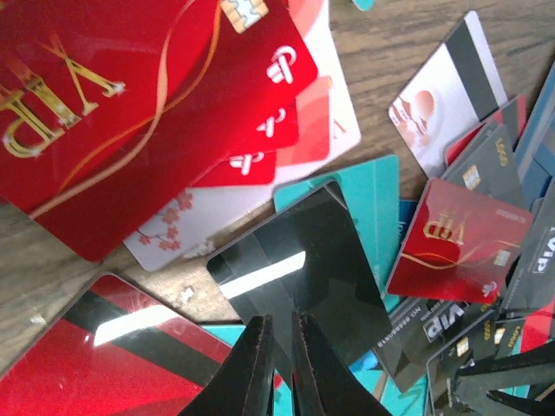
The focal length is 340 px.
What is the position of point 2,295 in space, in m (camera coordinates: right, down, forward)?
(-0.073, 0.022, 0.088)

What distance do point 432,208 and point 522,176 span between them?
2.66 inches

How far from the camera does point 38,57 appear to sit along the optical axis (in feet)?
0.24

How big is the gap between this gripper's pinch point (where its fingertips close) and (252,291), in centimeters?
2.8

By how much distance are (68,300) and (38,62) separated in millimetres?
62

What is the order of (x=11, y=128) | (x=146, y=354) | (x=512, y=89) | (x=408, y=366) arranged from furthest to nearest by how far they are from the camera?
(x=408, y=366), (x=512, y=89), (x=146, y=354), (x=11, y=128)

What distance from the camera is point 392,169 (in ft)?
0.43

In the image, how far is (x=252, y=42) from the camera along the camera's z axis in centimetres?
9.2

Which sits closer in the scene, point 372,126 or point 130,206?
point 130,206

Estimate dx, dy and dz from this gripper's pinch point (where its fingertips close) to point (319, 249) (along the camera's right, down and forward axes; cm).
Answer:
(1.4, -2.0, 3.2)

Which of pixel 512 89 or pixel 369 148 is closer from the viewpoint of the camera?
pixel 369 148

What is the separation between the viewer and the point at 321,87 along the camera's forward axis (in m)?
0.11

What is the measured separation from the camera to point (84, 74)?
78 mm

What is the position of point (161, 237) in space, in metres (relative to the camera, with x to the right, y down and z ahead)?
(-0.036, 0.008, 0.101)

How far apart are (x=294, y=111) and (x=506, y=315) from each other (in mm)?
198

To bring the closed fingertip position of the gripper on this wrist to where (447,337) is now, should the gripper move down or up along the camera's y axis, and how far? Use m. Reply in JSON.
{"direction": "down", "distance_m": 0.034}

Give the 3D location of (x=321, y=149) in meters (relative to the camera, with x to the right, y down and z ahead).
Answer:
(0.014, -0.021, 0.116)

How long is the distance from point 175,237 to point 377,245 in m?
0.08

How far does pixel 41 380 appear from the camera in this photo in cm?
9.8

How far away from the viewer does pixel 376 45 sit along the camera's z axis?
0.12 meters

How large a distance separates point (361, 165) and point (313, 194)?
0.87 inches

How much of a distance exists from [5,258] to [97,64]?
0.178 feet

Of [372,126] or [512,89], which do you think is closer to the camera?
[372,126]

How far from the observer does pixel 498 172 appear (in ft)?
0.52

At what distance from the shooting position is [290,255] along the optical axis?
12.2 cm

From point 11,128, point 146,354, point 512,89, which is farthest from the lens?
point 512,89

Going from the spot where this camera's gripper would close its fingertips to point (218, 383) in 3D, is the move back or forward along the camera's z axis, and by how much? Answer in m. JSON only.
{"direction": "back", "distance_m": 0.036}
